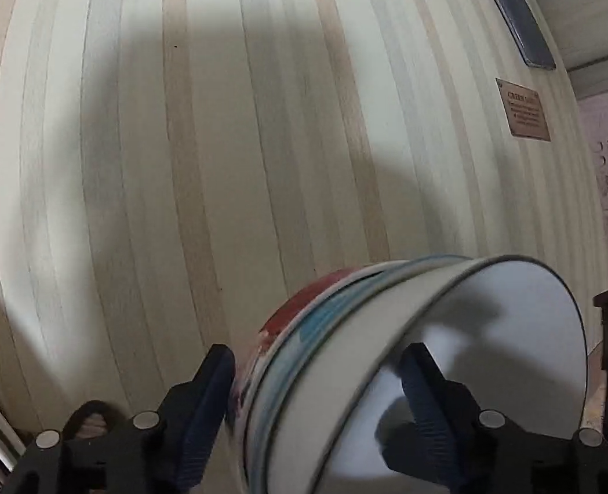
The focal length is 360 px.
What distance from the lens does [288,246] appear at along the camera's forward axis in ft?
0.510

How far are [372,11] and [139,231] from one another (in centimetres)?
18.0

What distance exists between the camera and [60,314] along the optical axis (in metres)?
0.117

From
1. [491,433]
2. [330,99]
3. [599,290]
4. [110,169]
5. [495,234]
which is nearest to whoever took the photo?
[491,433]

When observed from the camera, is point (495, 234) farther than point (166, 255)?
Yes

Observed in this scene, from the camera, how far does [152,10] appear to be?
0.426ft

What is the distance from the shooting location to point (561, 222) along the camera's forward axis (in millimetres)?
265

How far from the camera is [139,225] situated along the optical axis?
0.131 meters

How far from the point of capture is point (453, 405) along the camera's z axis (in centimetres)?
7.9

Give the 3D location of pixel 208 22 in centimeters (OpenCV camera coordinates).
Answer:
(-4.6, -10.7, 14.1)

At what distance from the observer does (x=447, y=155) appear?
0.201m

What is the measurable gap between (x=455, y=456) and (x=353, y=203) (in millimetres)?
126

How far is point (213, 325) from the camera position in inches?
5.60

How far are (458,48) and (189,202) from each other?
21.4cm

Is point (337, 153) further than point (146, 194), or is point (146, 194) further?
point (337, 153)

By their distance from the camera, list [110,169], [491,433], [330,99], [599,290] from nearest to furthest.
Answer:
[491,433], [110,169], [330,99], [599,290]

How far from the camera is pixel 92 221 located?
0.124 metres

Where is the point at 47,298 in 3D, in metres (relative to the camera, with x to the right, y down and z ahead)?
(-0.103, 0.020, 0.115)

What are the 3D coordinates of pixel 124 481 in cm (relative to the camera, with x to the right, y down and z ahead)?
(-3.6, 4.6, 5.3)

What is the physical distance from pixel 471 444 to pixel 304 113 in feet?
0.483

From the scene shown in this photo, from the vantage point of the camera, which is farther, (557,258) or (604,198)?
(604,198)

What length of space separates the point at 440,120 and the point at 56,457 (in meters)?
0.237

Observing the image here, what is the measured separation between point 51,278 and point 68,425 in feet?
0.197
